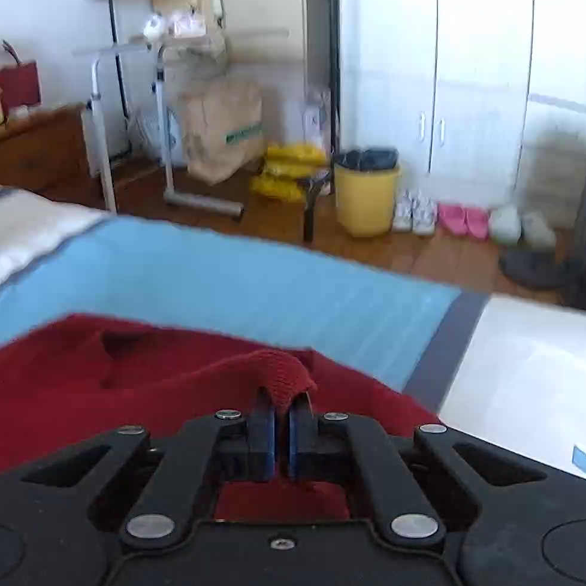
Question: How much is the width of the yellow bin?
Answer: 0.6 feet

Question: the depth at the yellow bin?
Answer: 4.5 feet

